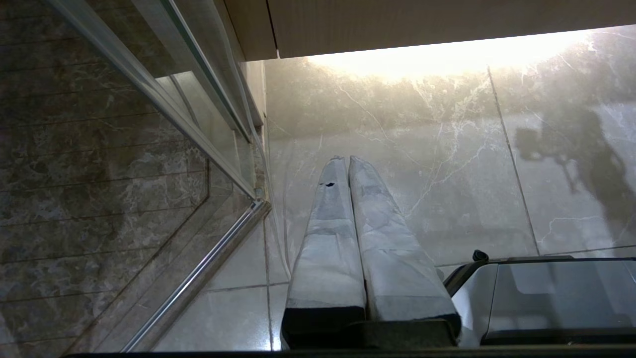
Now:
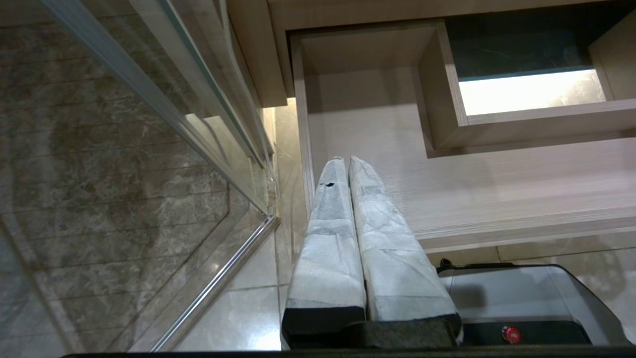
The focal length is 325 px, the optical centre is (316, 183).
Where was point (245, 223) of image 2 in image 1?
[228, 208]
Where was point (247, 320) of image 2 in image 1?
[230, 328]
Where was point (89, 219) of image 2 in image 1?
[39, 204]
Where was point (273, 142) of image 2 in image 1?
[263, 113]
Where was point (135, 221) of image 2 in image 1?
[94, 207]
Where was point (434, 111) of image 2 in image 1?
moved
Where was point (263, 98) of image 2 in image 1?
[247, 51]
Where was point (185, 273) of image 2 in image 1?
[154, 270]
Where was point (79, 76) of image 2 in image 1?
[33, 37]
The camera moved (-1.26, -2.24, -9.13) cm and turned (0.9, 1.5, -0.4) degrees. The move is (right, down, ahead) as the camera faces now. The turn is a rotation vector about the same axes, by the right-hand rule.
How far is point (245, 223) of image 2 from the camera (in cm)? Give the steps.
In image 1: (228, 208)
Lens distortion: small
Without the rotation = (228, 208) rotated by (-0.9, -1.5, 0.4) degrees = (218, 213)
Disparity in x = 218 − 245 = -27 px
Pixels from centre = 218 − 316 = -98 px
Depth = (focal length × move right − pixels from centre × move ahead) ÷ disparity = (325 × (-1.26) − (-98) × (-9.13)) ÷ (-27) = (-409.5 − 894.74) ÷ (-27) = -1304.24 ÷ (-27) = 48.3 cm
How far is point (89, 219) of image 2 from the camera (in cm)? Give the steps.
In image 1: (39, 204)
Lens distortion: small
Without the rotation = (39, 204) rotated by (-0.9, -1.5, 0.4) degrees = (23, 208)
Disparity in x = 23 − 89 = -66 px
Pixels from centre = 23 − 316 = -293 px
Depth = (focal length × move right − pixels from centre × move ahead) ÷ disparity = (325 × (-1.26) − (-293) × (-9.13)) ÷ (-66) = (-409.5 − 2675.09) ÷ (-66) = -3084.59 ÷ (-66) = 46.7 cm
